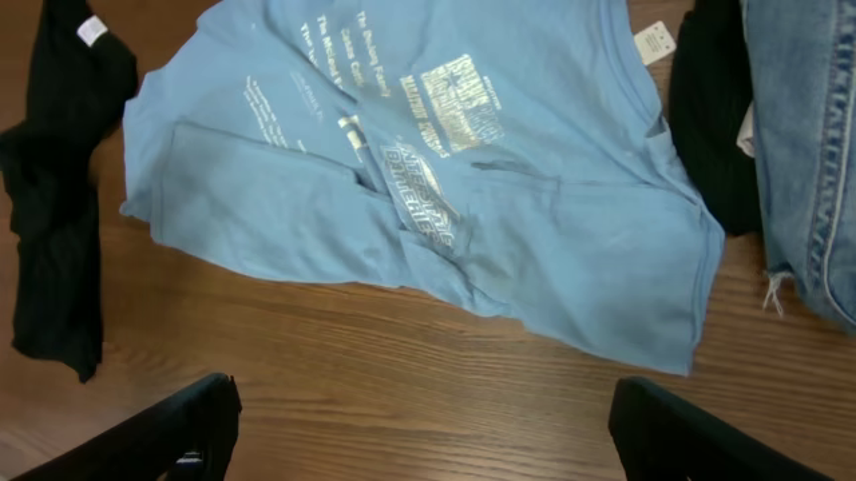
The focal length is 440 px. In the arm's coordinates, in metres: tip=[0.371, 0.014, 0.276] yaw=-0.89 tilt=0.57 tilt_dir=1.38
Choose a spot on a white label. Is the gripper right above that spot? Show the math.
White label: at (656, 42)
Going straight down, the gripper lands at: (558, 281)
Error right in the picture ≈ 0.072 m
Error up in the picture ≈ 0.185 m
Picture right, in the arm's axes = (cos(yaw), sin(yaw)) = (cos(-0.89), sin(-0.89)) = (0.629, -0.777)
Picture up, in the arm's axes = (-sin(yaw), cos(yaw)) = (0.777, 0.629)
Move = error right * picture right + error up * picture up = 0.072 * (0.629, -0.777) + 0.185 * (0.777, 0.629) = (0.189, 0.060) m
New position = tip + move = (0.371, 0.014) + (0.189, 0.060) = (0.560, 0.074) m
Length of the move = sqrt(0.189^2 + 0.060^2) = 0.198 m
Lined up (within 0.02 m)? 0.198 >= 0.02, so no
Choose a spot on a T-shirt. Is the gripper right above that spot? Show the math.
T-shirt: at (417, 144)
Going straight down, the gripper lands at: (558, 281)
Error right in the picture ≈ -0.129 m
Error up in the picture ≈ 0.122 m
Picture right, in the arm's axes = (cos(yaw), sin(yaw)) = (cos(-0.89), sin(-0.89)) = (0.629, -0.777)
Picture up, in the arm's axes = (-sin(yaw), cos(yaw)) = (0.777, 0.629)
Move = error right * picture right + error up * picture up = -0.129 * (0.629, -0.777) + 0.122 * (0.777, 0.629) = (0.014, 0.177) m
New position = tip + move = (0.371, 0.014) + (0.014, 0.177) = (0.385, 0.191) m
Length of the move = sqrt(0.014^2 + 0.177^2) = 0.178 m
Lined up (within 0.02 m)? 0.178 >= 0.02, so no
